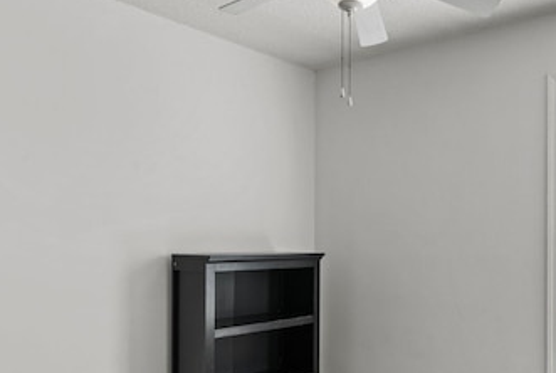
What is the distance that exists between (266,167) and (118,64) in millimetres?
1041

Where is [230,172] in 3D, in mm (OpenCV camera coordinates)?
(-254, -73, 3385)

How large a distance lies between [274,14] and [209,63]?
1.69ft

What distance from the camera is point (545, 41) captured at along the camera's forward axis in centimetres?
277

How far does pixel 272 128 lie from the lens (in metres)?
3.64

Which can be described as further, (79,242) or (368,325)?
(368,325)

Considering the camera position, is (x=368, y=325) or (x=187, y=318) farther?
(x=368, y=325)

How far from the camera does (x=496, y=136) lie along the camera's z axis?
2919 millimetres

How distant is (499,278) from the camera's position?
9.29 ft

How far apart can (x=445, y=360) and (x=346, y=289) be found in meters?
0.80

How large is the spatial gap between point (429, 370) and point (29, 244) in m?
2.10

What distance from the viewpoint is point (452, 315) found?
3017 millimetres

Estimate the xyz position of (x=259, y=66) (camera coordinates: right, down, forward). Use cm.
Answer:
(-9, -71, 358)

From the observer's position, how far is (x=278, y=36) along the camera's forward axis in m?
3.29

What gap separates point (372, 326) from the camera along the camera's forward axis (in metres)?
3.42

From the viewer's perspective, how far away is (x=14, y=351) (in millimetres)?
2488

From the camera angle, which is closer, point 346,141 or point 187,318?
point 187,318

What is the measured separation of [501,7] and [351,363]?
7.24 feet

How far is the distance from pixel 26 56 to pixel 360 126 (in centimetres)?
184

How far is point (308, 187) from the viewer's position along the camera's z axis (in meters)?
3.83

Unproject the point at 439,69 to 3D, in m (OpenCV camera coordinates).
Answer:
(0.91, -0.65, 3.21)
